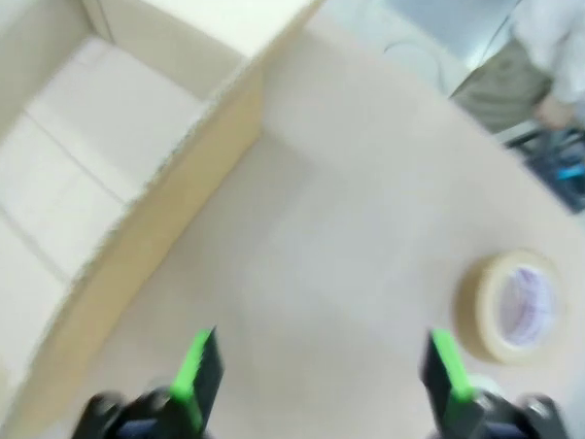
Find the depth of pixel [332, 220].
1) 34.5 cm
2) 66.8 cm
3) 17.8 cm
1)
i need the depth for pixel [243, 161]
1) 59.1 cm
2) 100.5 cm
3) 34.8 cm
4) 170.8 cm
3)
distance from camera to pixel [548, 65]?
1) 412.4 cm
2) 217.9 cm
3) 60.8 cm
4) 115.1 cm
3)
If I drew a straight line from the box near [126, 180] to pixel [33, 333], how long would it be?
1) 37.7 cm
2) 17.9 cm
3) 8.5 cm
2)
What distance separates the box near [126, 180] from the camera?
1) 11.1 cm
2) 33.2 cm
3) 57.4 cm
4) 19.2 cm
2)
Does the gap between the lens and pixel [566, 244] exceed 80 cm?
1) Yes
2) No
2)
